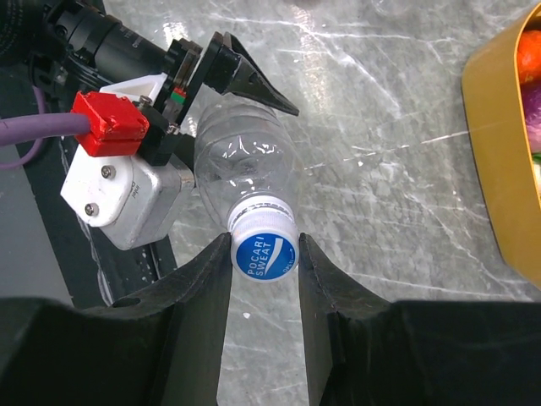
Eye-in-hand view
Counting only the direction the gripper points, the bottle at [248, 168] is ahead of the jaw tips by 40 mm.
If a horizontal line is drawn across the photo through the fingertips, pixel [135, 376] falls below it.
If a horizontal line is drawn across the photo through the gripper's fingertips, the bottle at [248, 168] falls above it.
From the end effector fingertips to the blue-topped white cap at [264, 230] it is 17 mm.
